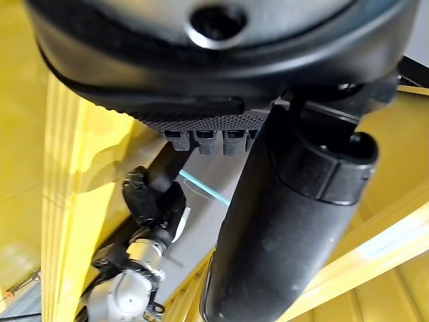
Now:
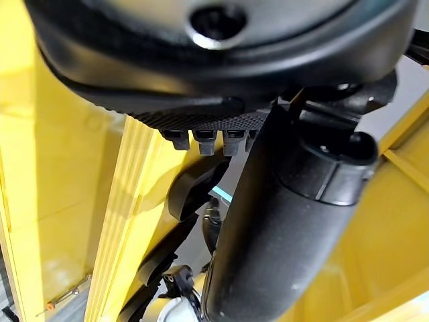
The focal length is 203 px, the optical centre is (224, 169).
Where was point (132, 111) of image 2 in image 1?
on the gripper
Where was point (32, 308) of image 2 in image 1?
out of view
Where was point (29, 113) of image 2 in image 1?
out of view
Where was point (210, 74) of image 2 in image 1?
on the gripper
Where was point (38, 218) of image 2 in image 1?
out of view
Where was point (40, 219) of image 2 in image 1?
out of view
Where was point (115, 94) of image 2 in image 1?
on the gripper
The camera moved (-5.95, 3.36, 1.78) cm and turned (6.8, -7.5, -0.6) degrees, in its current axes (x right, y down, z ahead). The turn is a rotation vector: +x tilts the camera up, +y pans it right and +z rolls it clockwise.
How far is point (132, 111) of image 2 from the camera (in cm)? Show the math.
Same point in image 1: it moves with the camera, so can't triangulate
Depth: about 7.5 cm
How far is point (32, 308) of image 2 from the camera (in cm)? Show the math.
Same point in image 1: out of view, so can't triangulate
Depth: about 83.6 cm
